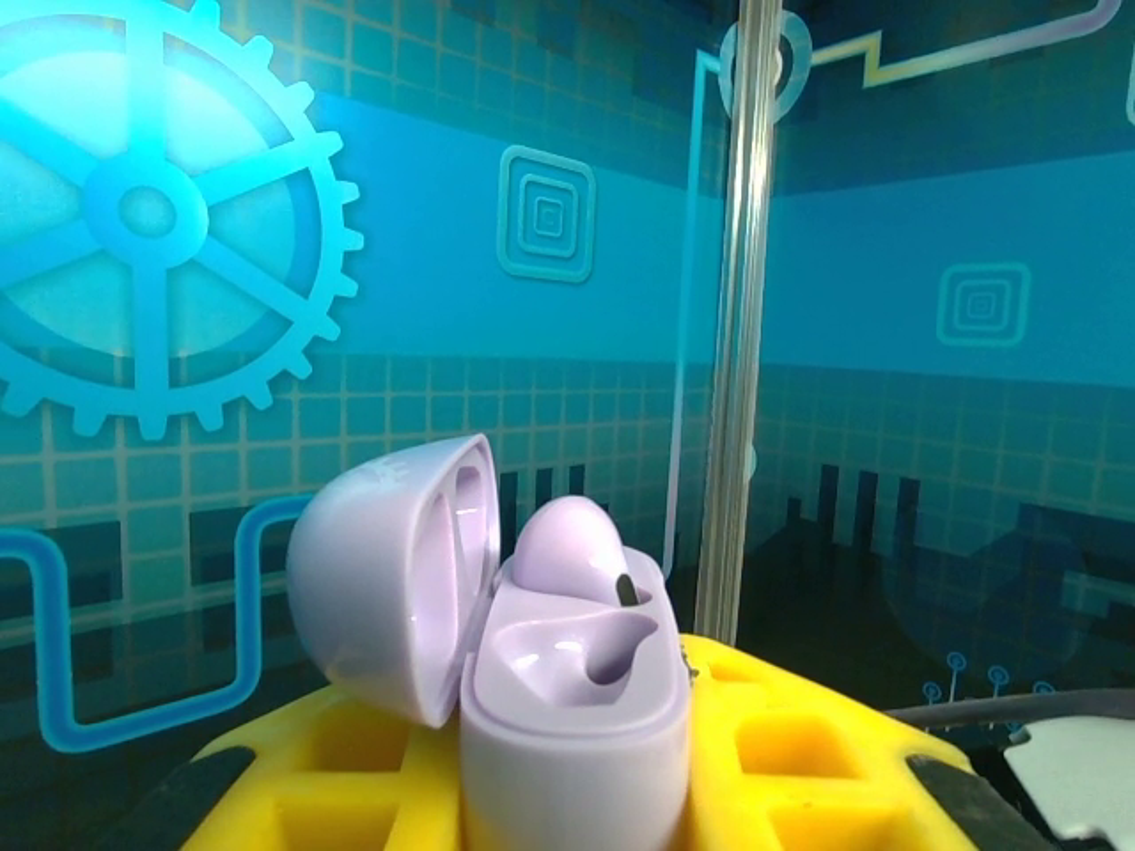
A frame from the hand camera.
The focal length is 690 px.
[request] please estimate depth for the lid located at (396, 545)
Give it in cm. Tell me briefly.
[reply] Roughly 5.8 centimeters from the viewpoint.
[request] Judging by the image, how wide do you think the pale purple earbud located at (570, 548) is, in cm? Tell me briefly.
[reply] Maybe 1.2 centimeters.
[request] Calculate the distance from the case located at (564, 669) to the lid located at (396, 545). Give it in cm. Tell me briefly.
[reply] About 2.0 centimeters, straight-line.
